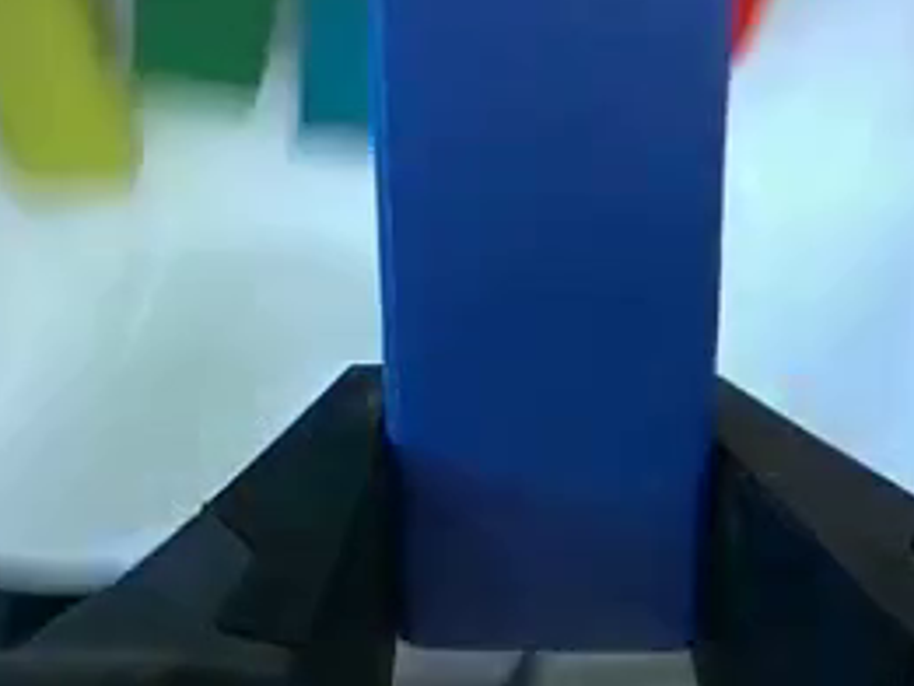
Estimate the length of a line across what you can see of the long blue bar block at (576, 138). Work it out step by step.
Physical size ≈ 2.5 cm
Edge pixels: (372, 138), (723, 138)
Size in pixels = 723 - 372 = 351 px
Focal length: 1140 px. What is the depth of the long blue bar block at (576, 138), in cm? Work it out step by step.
Depth = focal length · physical size / size in pixels = 1140 · 2.5 / 351 = 8.1 cm
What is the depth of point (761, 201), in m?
0.253
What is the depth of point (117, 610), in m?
0.063
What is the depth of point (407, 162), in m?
0.081
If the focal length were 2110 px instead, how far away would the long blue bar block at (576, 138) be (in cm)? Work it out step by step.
Depth = focal length · physical size / size in pixels = 2110 · 2.5 / 351 = 15.0 cm
